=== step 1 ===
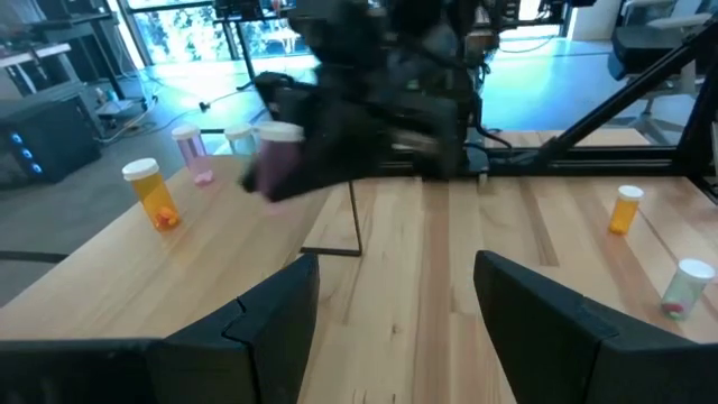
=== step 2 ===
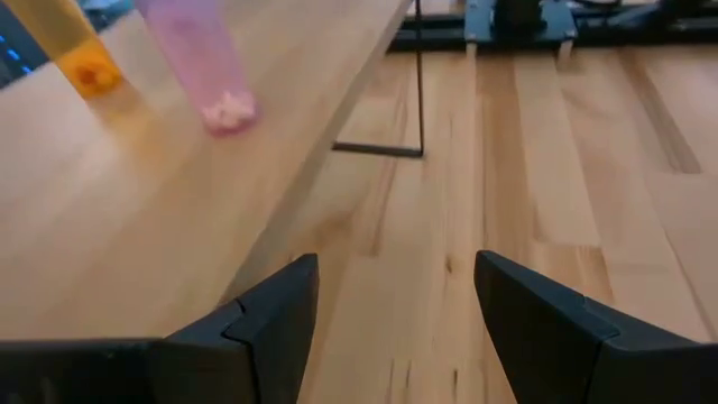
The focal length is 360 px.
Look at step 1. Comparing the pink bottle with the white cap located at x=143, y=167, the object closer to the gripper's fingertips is the white cap.
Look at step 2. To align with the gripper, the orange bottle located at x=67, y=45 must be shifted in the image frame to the right.
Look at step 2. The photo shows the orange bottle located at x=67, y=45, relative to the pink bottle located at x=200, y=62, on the left.
